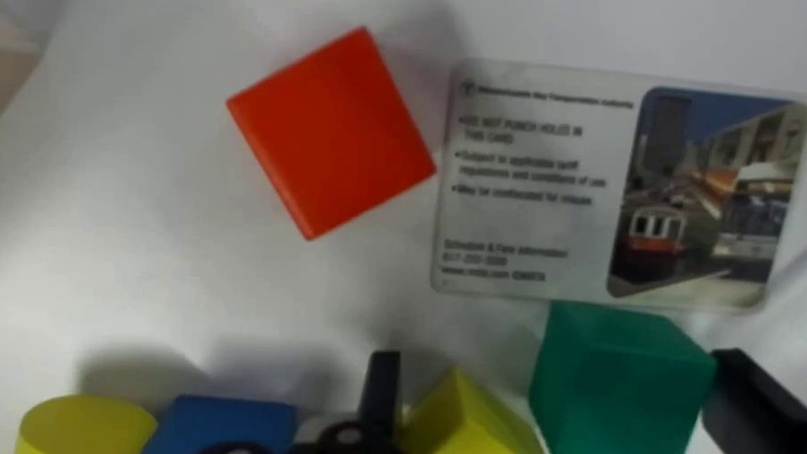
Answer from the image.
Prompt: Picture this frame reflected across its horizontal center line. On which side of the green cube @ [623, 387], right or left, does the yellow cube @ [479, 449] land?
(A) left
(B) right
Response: A

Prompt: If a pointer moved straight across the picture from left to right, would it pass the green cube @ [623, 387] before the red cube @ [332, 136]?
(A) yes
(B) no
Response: B

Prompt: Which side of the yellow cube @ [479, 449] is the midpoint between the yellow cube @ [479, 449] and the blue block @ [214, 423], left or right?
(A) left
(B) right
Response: A

